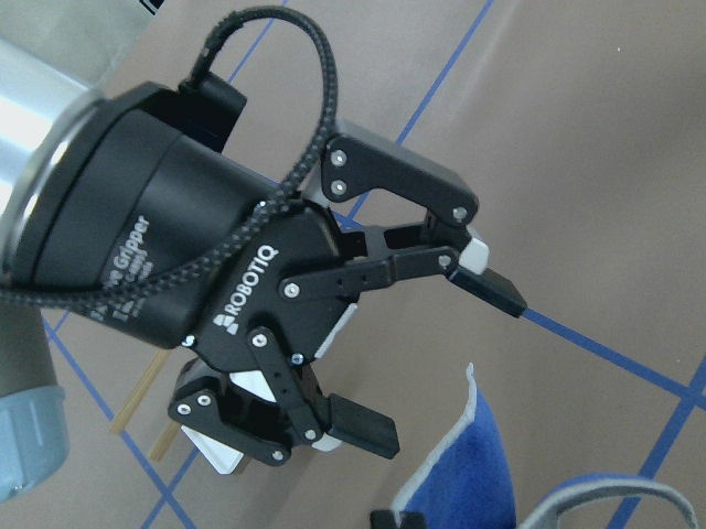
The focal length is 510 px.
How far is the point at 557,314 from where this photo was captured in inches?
18.95

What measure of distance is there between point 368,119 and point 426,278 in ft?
0.857

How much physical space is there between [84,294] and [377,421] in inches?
5.66

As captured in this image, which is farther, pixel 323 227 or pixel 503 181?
pixel 503 181

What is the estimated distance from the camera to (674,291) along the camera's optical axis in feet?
1.447

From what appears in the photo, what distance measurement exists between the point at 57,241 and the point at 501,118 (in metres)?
0.528

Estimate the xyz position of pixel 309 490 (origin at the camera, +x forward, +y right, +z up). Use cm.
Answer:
(53.5, -4.7, -24.0)

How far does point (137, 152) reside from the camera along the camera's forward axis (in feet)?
0.597

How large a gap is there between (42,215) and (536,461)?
0.423 m

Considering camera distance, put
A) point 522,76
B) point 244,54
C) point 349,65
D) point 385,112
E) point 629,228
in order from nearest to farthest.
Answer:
point 629,228
point 522,76
point 385,112
point 349,65
point 244,54

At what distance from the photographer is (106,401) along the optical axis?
74.3cm

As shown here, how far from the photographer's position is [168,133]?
0.191 meters

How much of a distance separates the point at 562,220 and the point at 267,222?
0.407m

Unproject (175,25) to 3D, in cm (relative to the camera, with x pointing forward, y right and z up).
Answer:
(108.7, -38.1, 50.6)

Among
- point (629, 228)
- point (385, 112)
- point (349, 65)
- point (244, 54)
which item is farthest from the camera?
point (244, 54)

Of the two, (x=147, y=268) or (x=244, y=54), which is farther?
(x=244, y=54)

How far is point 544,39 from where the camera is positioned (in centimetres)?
60.9

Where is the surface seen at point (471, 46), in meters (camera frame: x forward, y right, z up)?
(0.660, 0.152, 0.280)

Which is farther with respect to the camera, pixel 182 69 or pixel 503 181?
pixel 182 69

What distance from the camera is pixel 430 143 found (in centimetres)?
63.3

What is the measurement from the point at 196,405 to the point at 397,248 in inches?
4.48

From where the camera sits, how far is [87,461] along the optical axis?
0.714 meters

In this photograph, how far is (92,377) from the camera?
0.781 meters
